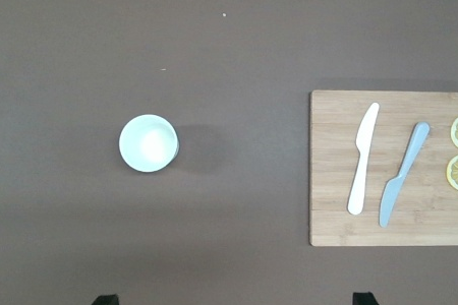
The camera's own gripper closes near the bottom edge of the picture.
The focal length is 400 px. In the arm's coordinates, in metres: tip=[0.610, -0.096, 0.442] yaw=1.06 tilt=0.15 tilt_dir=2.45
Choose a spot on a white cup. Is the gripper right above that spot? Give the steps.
White cup: pixel (148, 139)
Where the gripper would land: (244, 204)
Offset right in the picture: about -0.134 m
Offset up in the picture: about 0.097 m
Picture right, in the arm's axes = (cos(yaw), sin(yaw)) = (cos(1.06), sin(1.06)) = (0.489, 0.872)
Picture up, in the arm's axes = (-sin(yaw), cos(yaw)) = (-0.872, 0.489)
Move = offset right * picture right + offset up * picture up = -0.134 * (0.489, 0.872) + 0.097 * (-0.872, 0.489) = (-0.150, -0.069) m
Target = tip + move = (0.610, -0.096) + (-0.150, -0.069) = (0.460, -0.165) m
Length of the move = sqrt((-0.150)^2 + (-0.069)^2) = 0.165 m
Lined up (within 0.02 m)? 0.165 >= 0.02, so no
